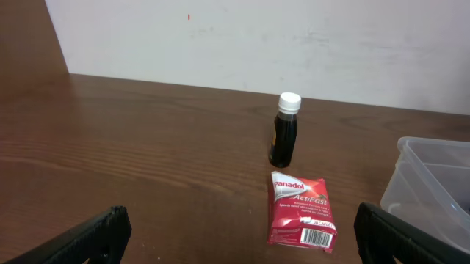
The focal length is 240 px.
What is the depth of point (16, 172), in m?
0.33
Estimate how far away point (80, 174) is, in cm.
33.5
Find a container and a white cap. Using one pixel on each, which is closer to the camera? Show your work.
Container: at (427, 195), depth ~ 22.0 cm
White cap: at (289, 99), depth ~ 32.1 cm
Compare the depths: 22.0 < 32.1
Answer: container
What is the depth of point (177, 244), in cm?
25.5
